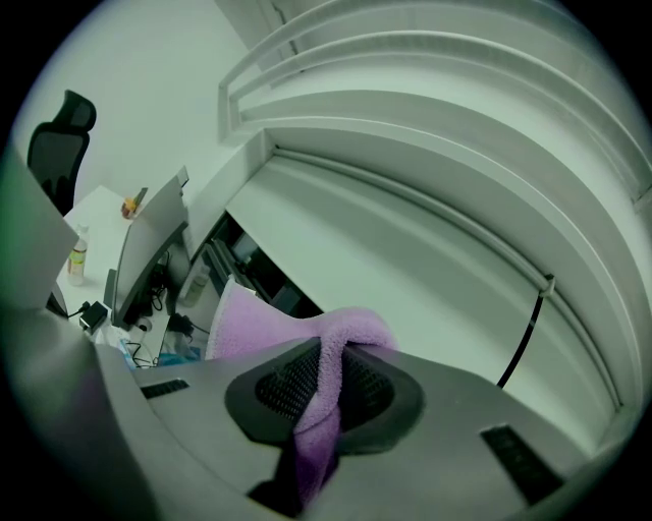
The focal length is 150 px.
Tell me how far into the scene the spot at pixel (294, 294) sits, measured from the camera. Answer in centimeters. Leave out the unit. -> 63.7
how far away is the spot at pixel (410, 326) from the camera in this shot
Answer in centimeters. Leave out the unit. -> 44.7
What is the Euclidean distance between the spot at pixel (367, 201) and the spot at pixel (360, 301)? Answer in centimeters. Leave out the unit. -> 43.2
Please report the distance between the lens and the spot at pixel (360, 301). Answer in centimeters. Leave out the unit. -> 52.2
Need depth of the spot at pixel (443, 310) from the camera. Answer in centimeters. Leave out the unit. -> 42.9
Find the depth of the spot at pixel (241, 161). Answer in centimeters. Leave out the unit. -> 93.5
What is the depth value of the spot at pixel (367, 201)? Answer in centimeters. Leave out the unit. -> 65.4
